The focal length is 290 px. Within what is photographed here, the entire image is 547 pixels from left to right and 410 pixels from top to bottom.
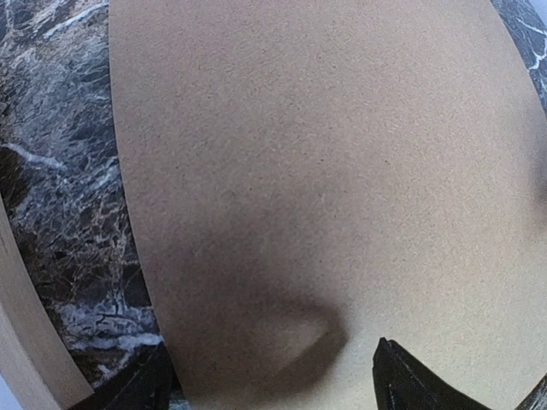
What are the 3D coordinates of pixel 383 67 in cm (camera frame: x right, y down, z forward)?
(5.9, -7.0, 12.7)

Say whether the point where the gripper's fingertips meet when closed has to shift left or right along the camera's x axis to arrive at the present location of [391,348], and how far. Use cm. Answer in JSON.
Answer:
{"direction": "right", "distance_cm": 3.8}

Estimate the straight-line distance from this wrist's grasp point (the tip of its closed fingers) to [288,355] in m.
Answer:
0.01

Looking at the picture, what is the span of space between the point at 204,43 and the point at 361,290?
0.12m

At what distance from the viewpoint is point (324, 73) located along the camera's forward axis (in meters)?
0.12

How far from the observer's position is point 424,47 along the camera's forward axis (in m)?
0.14

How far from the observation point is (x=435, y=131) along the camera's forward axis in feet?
0.42

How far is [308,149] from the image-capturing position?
0.374ft

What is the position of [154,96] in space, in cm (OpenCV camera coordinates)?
(-4.4, -4.4, 10.5)

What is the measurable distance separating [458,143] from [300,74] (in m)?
0.09

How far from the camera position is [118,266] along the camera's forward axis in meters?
0.10

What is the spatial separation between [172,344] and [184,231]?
0.04m

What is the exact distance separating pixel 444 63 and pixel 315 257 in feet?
0.46

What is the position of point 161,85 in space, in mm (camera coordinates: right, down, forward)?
(-42, -48, 106)

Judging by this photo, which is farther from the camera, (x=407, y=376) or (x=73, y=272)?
(x=73, y=272)

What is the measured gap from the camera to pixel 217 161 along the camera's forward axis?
10.7cm

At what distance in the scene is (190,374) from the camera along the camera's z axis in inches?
3.77

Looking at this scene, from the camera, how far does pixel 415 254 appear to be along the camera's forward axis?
119mm

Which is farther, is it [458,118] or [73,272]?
[458,118]

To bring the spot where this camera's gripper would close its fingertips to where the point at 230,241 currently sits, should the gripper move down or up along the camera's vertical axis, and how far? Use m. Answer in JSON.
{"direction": "up", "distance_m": 0.041}

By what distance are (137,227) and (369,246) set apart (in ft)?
0.30

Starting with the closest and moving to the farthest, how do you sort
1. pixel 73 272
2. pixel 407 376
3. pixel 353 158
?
pixel 407 376 < pixel 73 272 < pixel 353 158

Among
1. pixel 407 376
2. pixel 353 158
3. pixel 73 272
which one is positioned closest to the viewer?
pixel 407 376

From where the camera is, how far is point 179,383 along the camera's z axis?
0.10m

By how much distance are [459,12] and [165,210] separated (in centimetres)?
23.9

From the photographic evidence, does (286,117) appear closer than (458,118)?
Yes

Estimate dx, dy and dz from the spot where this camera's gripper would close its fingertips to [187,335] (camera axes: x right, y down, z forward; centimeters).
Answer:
(-3.1, -0.7, 0.5)
